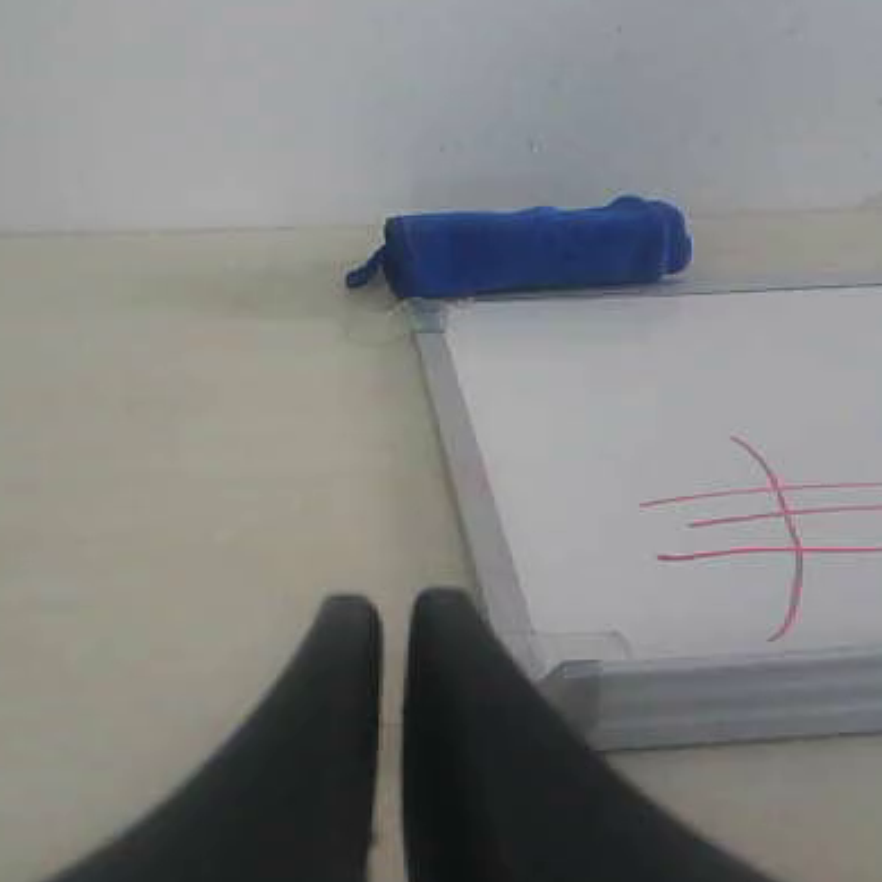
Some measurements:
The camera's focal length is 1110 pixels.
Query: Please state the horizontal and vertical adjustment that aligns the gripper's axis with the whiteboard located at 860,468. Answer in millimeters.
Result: Move the gripper 187 millimeters right and 105 millimeters down.
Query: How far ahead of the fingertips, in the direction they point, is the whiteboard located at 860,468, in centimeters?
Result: It's 32.4 centimeters.
